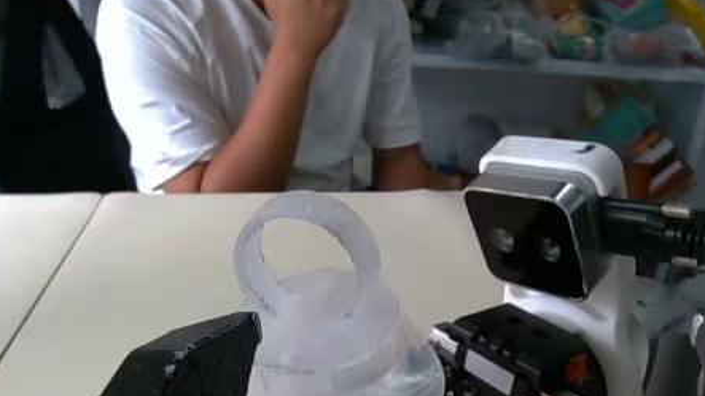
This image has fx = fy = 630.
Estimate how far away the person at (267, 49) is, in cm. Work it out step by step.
Real size ≈ 44.2 cm
Edges: (99, 49), (412, 49)
Size in the image = 412 - 99 = 313 px
Distance = focal length * real size / size in the image = 630 * 44.2 / 313 = 89.0 cm
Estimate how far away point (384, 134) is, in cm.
100.2
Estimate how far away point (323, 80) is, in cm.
90.0
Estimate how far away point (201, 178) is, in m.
0.79
